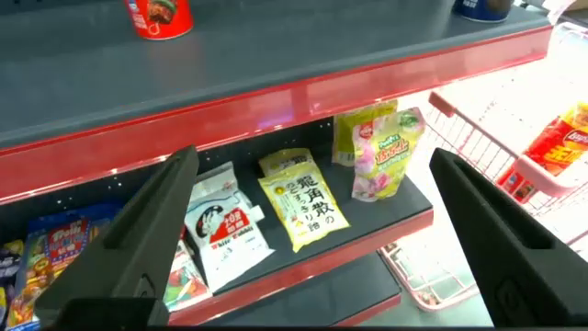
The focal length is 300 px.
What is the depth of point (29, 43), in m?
0.344
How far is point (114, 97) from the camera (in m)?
0.263
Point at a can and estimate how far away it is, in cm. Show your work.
Location: (160, 17)
Endpoints: (131, 19), (192, 19)
Size in pixels = 192 - 131 = 61 px
True size ≈ 6.4 cm
Distance from the camera = focal length * true size / size in pixels = 300 * 6.4 / 61 = 31.5 cm
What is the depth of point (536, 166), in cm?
49.3
